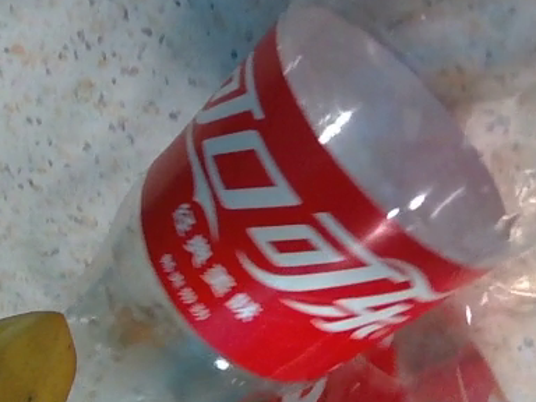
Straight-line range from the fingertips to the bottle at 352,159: 33 millimetres.
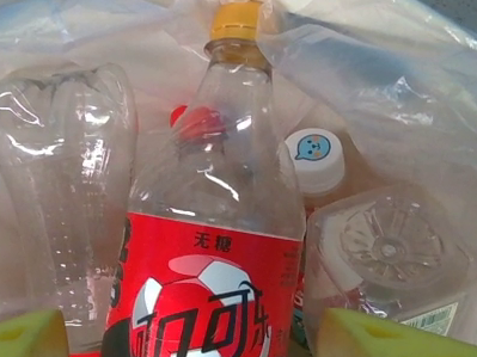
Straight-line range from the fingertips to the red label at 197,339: 58 millimetres.
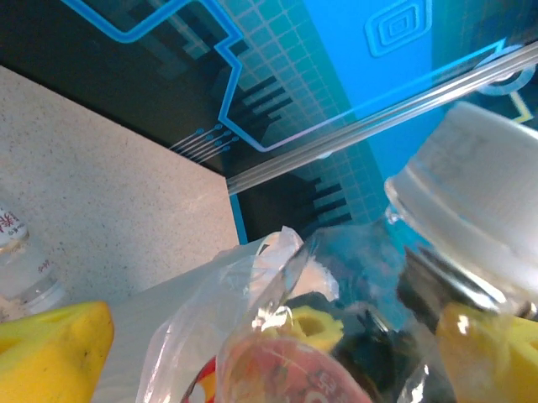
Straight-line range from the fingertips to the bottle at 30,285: 356 millimetres.
